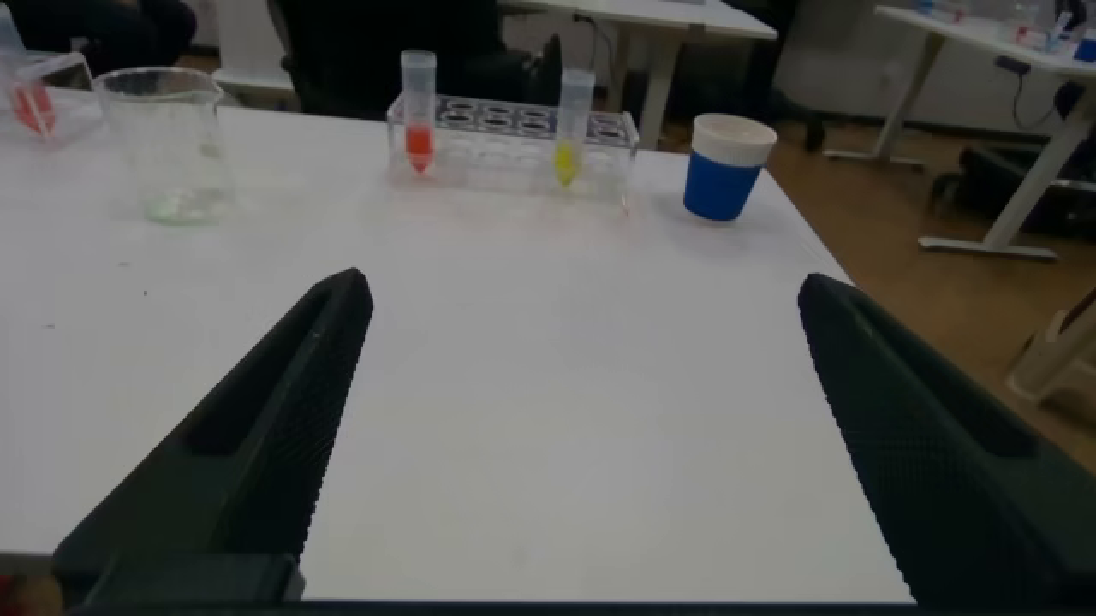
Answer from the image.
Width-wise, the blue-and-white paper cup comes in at 0.063 m.
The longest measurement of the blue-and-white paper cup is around 0.099 m.
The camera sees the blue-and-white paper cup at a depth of 0.498 m.
